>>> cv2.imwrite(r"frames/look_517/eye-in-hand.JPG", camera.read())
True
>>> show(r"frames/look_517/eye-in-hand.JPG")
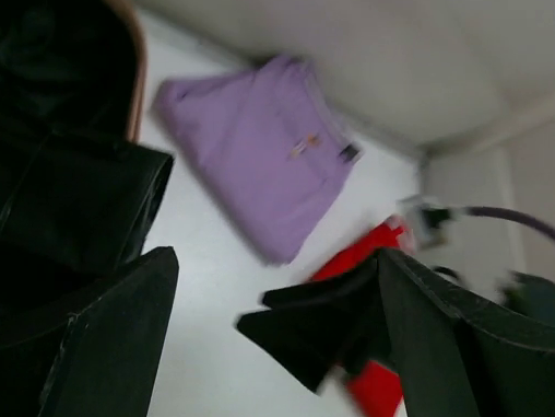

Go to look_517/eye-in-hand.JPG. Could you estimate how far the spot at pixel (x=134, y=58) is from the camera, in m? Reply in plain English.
0.468 m, roughly.

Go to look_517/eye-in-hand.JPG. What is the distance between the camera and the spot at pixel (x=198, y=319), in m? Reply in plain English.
Depth: 0.543 m.

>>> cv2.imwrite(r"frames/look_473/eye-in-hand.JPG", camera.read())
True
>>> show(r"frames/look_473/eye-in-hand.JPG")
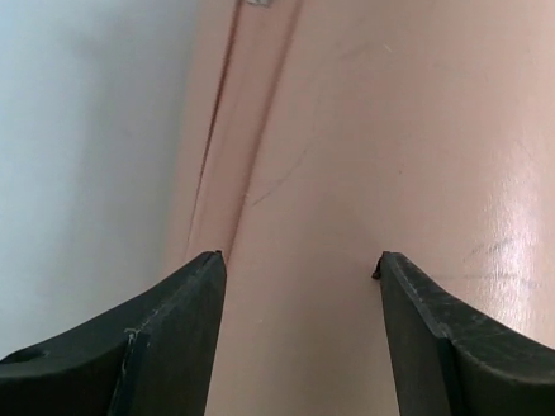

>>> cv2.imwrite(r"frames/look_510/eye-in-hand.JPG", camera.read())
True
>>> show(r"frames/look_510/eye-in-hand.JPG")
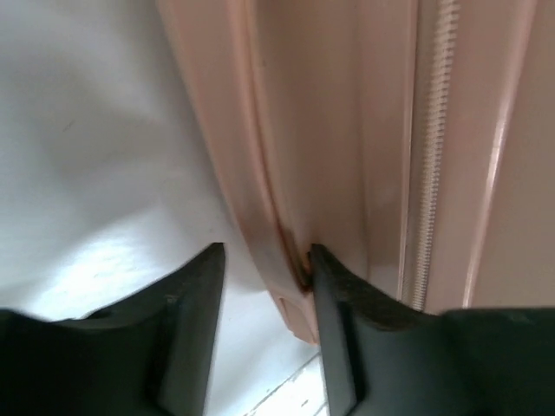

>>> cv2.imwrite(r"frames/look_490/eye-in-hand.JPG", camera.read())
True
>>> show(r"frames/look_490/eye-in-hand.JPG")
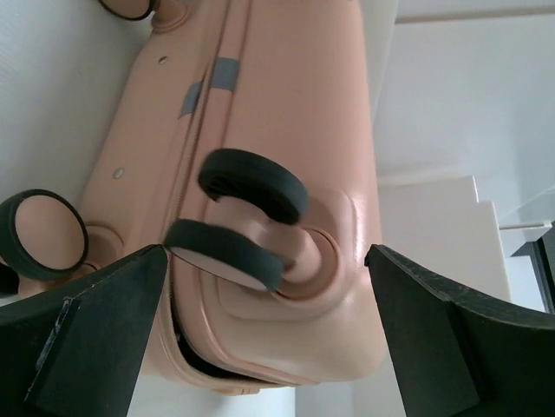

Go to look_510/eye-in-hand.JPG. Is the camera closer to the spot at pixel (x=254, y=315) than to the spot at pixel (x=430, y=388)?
No.

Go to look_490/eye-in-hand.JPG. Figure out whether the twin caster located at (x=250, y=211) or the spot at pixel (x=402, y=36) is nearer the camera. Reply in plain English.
The twin caster located at (x=250, y=211), by the look of it.

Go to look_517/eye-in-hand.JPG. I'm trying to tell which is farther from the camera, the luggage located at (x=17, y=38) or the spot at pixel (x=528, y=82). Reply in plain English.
Farther: the spot at pixel (x=528, y=82)

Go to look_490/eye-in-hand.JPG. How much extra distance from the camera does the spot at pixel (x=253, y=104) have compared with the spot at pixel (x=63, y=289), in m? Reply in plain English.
I'd say 0.146 m.

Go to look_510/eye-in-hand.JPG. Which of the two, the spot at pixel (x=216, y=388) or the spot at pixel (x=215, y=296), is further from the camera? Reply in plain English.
The spot at pixel (x=216, y=388) is further.

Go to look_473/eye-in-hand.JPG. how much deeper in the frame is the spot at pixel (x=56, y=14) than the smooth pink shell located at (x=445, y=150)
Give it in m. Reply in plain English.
Roughly 0.137 m.

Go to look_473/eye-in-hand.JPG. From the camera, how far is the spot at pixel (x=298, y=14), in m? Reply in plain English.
The spot at pixel (x=298, y=14) sits about 0.171 m away.

